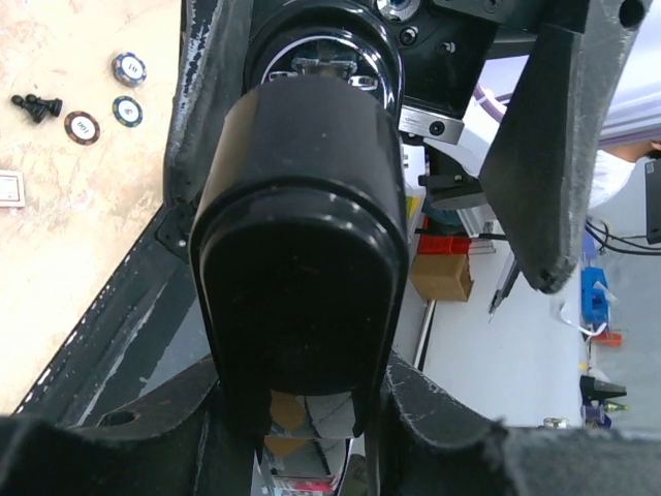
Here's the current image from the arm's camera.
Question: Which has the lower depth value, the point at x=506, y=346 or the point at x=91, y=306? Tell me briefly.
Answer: The point at x=91, y=306 is in front.

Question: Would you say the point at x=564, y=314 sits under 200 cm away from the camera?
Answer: no

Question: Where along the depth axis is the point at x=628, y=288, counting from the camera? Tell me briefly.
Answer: Roughly 272 cm from the viewpoint.

